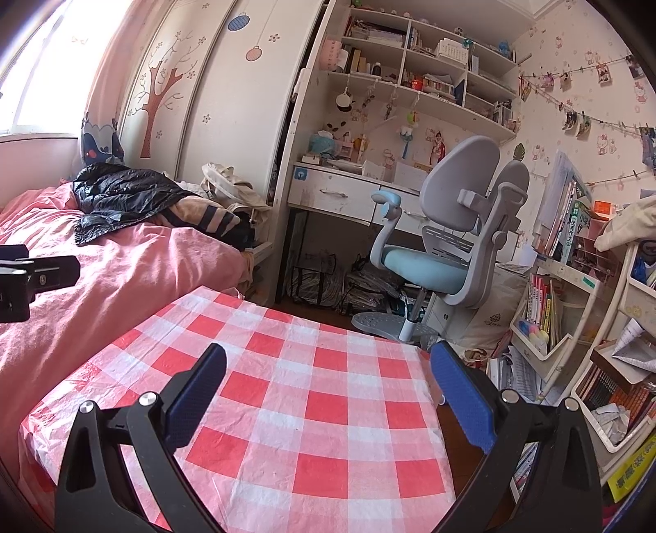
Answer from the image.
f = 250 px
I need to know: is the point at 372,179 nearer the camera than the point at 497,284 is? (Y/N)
N.
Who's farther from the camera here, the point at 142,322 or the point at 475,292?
point at 475,292
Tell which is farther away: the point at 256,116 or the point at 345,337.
point at 256,116
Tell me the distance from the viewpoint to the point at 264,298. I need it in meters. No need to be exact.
1.25
